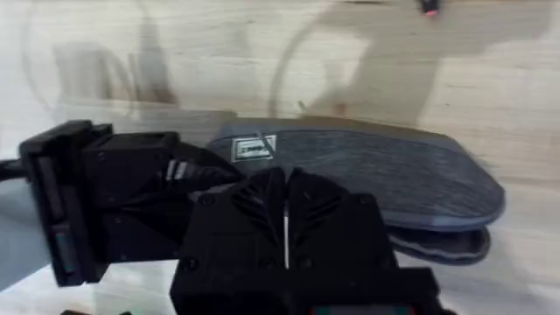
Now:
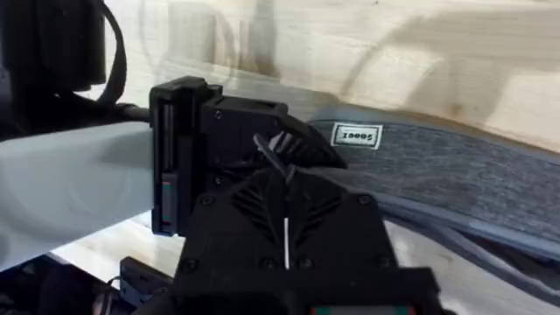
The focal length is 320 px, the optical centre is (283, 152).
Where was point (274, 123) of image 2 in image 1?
[158, 155]
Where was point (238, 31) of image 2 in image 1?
[129, 65]
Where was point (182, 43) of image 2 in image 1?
[75, 83]
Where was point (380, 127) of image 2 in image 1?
[273, 136]
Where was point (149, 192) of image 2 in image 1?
[39, 248]
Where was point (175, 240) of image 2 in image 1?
[112, 282]
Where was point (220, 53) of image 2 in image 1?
[117, 88]
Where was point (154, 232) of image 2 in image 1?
[60, 285]
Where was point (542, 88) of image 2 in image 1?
[403, 79]
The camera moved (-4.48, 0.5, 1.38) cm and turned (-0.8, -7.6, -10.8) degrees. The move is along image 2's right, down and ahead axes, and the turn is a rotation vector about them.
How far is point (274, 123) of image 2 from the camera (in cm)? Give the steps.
Same point in image 1: (158, 155)
Lens distortion: small
Corrected for the turn = (158, 155) rotated by (0.8, 7.6, 10.8) degrees = (206, 132)
Parallax in x = 206 - 274 = -68 px
Pixels from centre = 206 - 283 = -77 px
Depth = (focal length × move right - pixels from centre × move ahead) / parallax = (320 × (-4.48) - (-77) × 1.38) / (-68) = (-1433.6 - (-106.26)) / (-68) = -1327.34 / (-68) = 19.5 cm
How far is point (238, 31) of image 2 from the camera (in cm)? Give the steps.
Same point in image 1: (129, 65)
Lens distortion: small
Corrected for the turn = (129, 65) rotated by (0.8, 7.6, 10.8) degrees = (196, 42)
Parallax in x = 196 - 238 = -42 px
Pixels from centre = 196 - 283 = -87 px
Depth = (focal length × move right - pixels from centre × move ahead) / parallax = (320 × (-4.48) - (-87) × 1.38) / (-42) = (-1433.6 - (-120.06)) / (-42) = -1313.54 / (-42) = 31.3 cm
